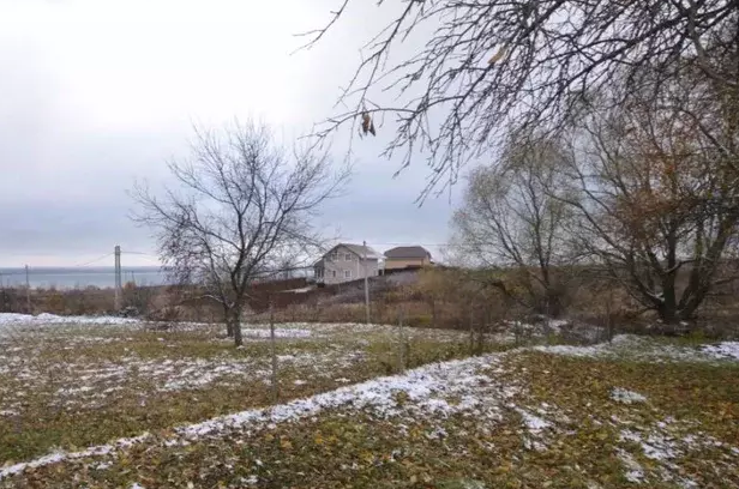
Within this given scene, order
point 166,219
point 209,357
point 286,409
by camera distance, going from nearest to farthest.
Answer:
point 286,409 < point 209,357 < point 166,219

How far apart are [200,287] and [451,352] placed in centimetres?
764

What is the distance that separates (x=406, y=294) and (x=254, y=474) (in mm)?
22909

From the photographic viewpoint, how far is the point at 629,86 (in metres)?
3.83

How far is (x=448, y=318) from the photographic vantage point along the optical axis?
68.8 feet

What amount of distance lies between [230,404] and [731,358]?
44.1 feet

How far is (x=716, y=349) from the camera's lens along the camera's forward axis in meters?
16.6

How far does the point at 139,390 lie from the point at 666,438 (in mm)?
7694

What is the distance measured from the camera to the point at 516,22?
3375 mm

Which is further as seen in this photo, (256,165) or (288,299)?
(288,299)

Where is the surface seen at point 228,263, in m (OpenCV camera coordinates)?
(-4.17, 0.57, 14.85)

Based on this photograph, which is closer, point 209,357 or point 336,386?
point 336,386

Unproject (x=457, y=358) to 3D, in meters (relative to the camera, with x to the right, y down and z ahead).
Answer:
(1.80, 2.49, 11.52)

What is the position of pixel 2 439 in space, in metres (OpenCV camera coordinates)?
(-4.40, 2.34, 5.53)

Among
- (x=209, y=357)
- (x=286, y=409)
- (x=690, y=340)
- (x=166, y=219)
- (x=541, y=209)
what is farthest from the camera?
(x=541, y=209)

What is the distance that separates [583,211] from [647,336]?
4.89 metres

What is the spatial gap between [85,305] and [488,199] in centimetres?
2076

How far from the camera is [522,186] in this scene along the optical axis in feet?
74.4

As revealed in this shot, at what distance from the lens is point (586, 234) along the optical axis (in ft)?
71.4

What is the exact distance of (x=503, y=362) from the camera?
36.4 feet

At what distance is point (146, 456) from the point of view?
15.7ft

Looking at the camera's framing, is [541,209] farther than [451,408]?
Yes

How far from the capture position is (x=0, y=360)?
1085 cm
